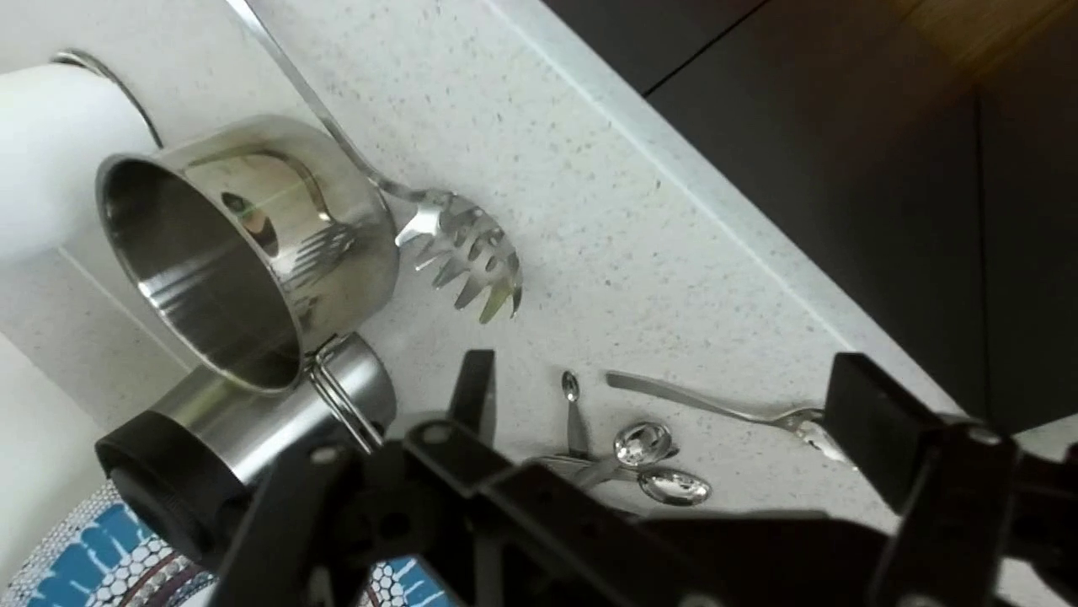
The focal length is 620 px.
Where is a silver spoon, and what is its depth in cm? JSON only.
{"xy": [675, 487], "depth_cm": 40.8}
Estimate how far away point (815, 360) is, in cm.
31.4
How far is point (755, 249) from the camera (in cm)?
30.4
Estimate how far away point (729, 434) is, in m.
0.37
